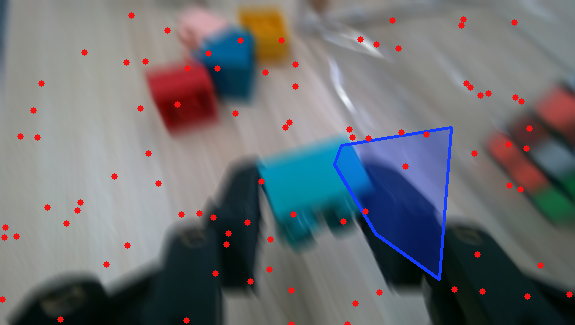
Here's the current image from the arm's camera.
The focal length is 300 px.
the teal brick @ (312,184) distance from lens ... 8.1 centimeters.
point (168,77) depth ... 15.9 centimeters.
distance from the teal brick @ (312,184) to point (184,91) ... 10.6 centimeters.
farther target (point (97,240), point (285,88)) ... Point (285,88).
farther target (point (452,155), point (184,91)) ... Point (452,155).
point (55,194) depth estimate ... 15.3 centimeters.
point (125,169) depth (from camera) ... 16.3 centimeters.
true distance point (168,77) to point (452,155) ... 17.2 centimeters.
